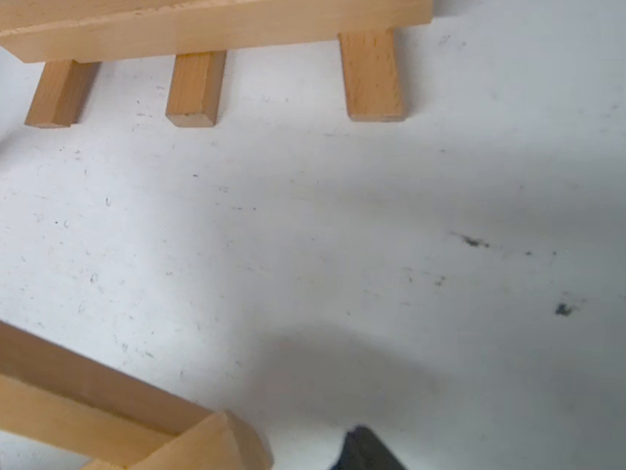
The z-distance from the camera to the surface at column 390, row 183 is 7.8 inches.
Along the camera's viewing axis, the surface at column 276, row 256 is 7.8 inches out.
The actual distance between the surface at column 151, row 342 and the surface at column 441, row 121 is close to 5.3 inches.
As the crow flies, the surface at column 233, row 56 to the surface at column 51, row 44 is 3.4 inches.
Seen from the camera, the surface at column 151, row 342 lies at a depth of 7.9 inches.
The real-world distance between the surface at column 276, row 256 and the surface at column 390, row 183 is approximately 1.9 inches.
